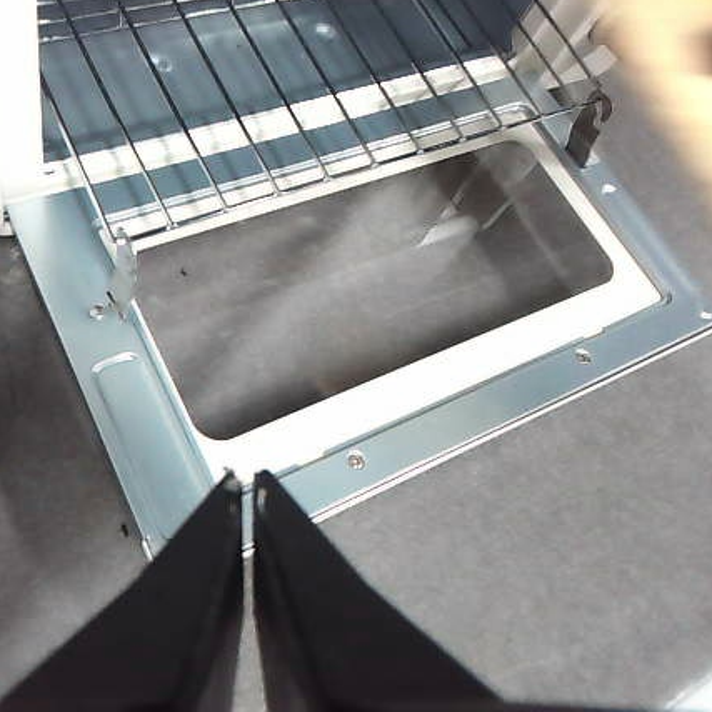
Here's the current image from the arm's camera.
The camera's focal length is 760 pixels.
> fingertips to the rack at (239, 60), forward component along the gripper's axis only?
31.1 cm in the pointing direction.
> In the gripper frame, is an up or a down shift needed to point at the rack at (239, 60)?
The gripper should go up.
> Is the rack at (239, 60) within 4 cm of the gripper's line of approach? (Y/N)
N.
